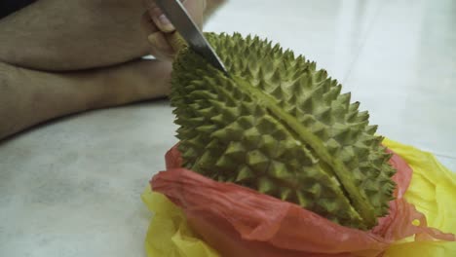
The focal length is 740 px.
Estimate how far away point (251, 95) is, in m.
0.71
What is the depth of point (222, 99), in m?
0.72
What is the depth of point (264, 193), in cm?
69.3
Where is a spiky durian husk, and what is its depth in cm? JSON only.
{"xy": [280, 129], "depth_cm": 68.6}
